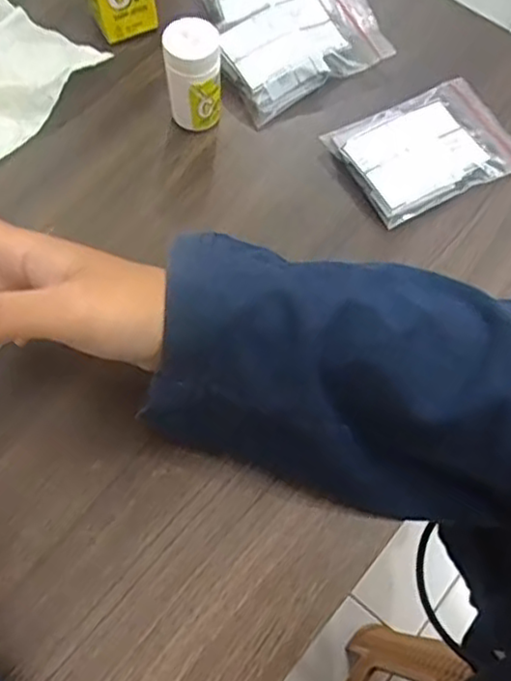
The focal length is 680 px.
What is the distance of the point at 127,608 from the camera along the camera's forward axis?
0.925 feet

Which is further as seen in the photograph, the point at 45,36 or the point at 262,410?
the point at 45,36

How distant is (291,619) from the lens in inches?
11.13

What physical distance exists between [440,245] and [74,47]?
0.806ft

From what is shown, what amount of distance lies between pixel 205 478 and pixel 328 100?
0.24 meters

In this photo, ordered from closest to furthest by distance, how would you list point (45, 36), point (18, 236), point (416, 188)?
1. point (18, 236)
2. point (416, 188)
3. point (45, 36)

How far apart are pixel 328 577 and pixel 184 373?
109 mm

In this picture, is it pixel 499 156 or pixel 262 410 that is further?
pixel 499 156

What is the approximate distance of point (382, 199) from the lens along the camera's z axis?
0.37 meters

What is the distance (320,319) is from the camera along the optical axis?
0.27 meters

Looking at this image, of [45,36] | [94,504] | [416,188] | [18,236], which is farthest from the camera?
[45,36]

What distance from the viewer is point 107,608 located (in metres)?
0.28

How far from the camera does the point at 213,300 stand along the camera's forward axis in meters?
0.26

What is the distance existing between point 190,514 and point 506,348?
0.495 ft

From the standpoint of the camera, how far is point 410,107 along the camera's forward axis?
397 mm

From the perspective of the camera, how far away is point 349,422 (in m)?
0.27

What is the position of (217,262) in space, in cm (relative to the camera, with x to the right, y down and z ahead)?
(-1.5, -3.2, 28.2)

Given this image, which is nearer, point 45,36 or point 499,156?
point 499,156

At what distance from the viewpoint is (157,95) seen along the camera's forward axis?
0.41 meters

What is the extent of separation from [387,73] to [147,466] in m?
0.28

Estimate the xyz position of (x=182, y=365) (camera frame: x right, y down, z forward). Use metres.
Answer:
(-0.029, 0.010, 0.267)

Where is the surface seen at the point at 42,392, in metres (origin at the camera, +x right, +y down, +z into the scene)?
(-0.098, 0.024, 0.315)

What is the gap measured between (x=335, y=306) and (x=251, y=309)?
0.111ft
